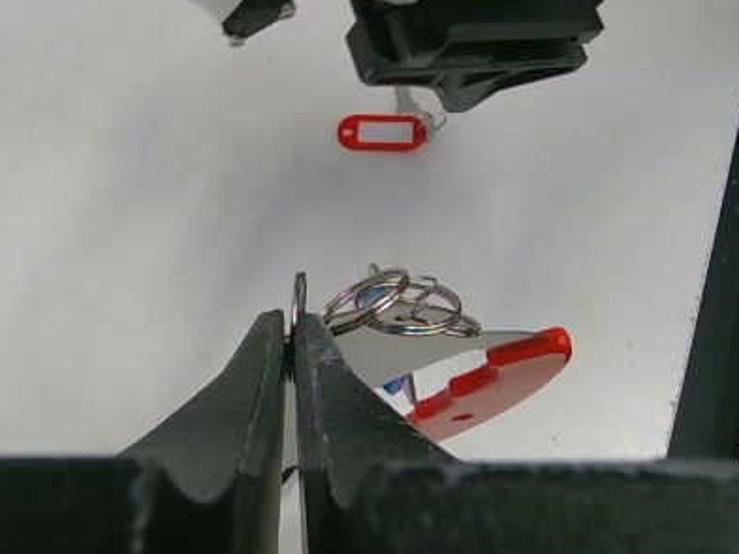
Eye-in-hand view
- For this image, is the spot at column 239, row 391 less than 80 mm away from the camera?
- No.
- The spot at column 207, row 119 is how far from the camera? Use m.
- Maybe 0.408 m.
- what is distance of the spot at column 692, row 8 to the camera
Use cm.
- It's 45.3 cm away.
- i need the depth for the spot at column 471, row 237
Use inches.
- Estimated at 15.1 in.
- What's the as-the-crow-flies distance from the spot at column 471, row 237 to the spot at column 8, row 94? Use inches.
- Roughly 11.0 in.
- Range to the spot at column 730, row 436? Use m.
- 0.352 m or so.
